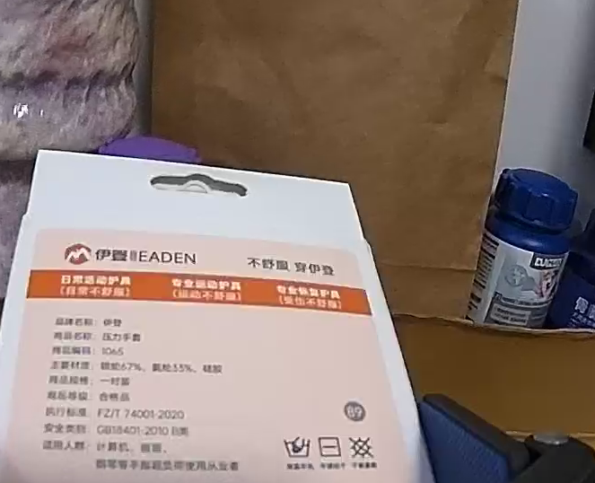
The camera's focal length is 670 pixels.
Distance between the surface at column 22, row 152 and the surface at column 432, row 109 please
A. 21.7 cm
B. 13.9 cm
A
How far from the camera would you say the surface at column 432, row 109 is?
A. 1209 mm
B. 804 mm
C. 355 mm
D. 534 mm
C
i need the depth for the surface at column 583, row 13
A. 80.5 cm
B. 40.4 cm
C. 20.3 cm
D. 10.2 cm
B
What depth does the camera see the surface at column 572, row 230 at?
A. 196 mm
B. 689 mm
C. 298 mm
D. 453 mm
D
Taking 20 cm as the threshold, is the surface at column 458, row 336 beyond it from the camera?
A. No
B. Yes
B
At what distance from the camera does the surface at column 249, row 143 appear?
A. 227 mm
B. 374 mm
B
